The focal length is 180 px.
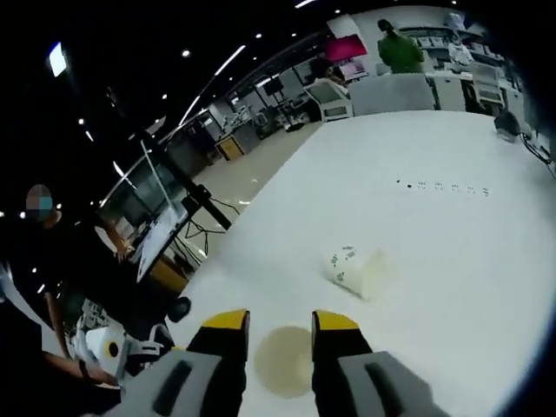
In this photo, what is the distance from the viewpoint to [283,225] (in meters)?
0.466

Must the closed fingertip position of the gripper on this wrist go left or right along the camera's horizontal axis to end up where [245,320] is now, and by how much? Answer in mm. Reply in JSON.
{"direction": "left", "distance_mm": 31}

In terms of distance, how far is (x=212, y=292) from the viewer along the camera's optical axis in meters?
0.425

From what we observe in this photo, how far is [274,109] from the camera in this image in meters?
4.619

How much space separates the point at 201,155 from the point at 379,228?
5767 millimetres

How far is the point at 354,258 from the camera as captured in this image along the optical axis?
0.752 ft

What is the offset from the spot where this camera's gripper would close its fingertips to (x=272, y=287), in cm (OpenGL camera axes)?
(-2.4, -7.1, -22.1)

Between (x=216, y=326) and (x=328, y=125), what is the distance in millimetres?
1047

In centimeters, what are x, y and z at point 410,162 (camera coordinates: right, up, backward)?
(35.0, 16.5, -37.4)

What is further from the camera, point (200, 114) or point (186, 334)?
point (200, 114)

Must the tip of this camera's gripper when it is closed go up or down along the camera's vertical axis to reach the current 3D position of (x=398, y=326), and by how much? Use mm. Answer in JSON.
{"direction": "down", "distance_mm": 85}

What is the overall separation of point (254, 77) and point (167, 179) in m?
3.859

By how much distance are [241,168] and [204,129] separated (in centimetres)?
255.6

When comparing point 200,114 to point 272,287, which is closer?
point 272,287

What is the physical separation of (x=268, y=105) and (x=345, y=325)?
5768 millimetres

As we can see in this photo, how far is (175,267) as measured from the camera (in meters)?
1.784

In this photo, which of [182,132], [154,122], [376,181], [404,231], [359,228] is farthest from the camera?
[182,132]

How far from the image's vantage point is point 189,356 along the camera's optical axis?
0.055 m

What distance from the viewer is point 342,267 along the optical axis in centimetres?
23.8

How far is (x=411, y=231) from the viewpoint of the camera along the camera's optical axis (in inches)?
10.39

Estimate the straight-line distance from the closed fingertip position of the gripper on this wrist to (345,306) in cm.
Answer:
16.7

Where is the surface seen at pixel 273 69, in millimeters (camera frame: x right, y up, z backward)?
(-160, 4325, -3775)

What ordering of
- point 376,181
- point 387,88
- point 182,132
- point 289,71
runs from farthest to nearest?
1. point 182,132
2. point 289,71
3. point 387,88
4. point 376,181

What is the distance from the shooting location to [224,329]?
8.3 cm

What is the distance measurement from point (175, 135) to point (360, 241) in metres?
5.876

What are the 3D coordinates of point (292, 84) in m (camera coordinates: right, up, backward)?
(0.369, 3.833, -3.951)

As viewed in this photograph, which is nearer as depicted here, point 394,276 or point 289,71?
point 394,276
